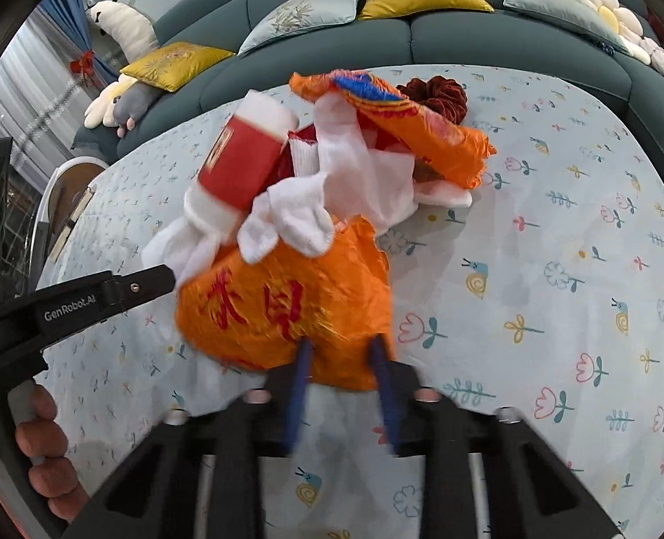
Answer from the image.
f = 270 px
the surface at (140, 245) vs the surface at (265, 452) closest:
surface at (265, 452)
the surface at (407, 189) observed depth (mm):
132
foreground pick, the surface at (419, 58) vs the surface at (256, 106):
surface at (256, 106)
